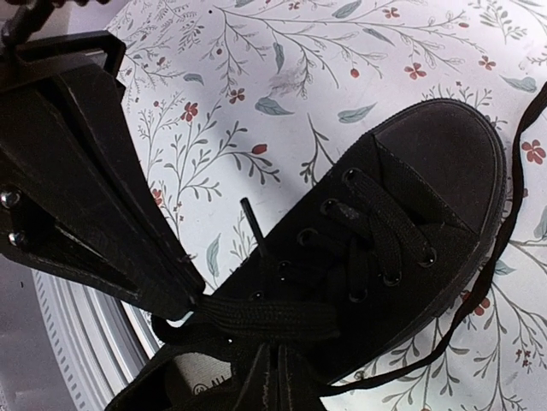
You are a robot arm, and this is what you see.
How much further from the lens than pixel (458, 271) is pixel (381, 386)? 2.8 cm
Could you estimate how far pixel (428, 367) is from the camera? 12.4 cm
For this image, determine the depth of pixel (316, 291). 10.7 cm
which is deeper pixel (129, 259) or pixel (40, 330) pixel (40, 330)
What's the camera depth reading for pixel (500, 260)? 12.2 cm
